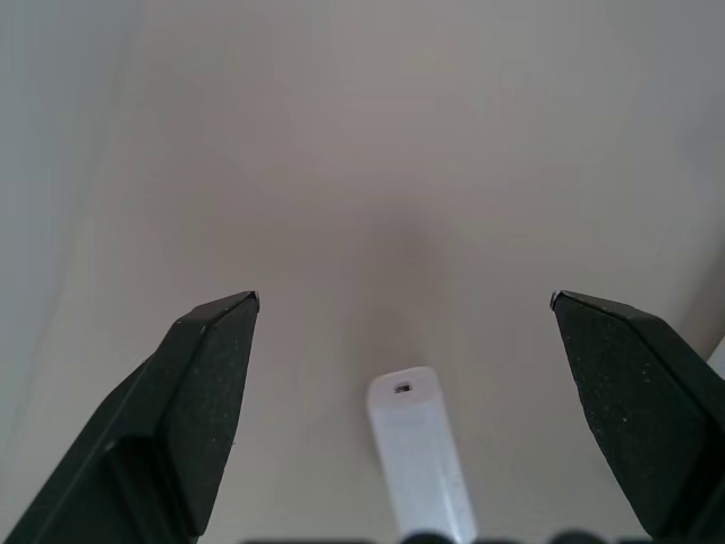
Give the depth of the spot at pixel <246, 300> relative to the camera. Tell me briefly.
Its depth is about 9.7 cm.
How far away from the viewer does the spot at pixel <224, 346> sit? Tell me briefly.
About 8.1 cm.
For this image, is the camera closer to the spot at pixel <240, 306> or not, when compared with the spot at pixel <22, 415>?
yes
